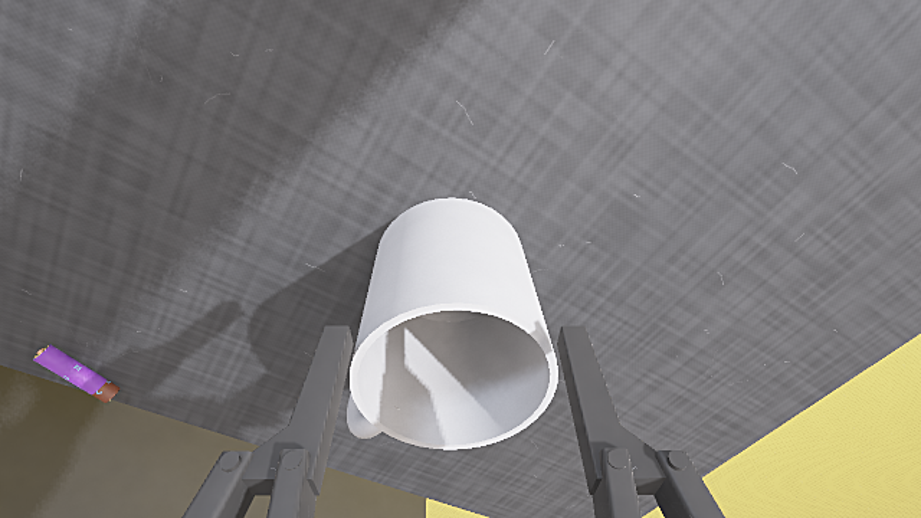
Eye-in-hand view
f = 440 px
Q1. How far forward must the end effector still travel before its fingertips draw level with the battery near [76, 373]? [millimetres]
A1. 56 millimetres.

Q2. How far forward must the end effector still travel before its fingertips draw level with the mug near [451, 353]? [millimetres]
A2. 47 millimetres.

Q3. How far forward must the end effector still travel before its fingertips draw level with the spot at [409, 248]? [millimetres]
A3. 45 millimetres.

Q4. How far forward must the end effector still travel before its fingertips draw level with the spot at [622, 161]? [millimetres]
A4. 91 millimetres.

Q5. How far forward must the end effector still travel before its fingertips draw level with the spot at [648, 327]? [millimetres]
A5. 77 millimetres.

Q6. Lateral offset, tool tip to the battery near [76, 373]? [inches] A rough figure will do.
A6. Left 9 inches.

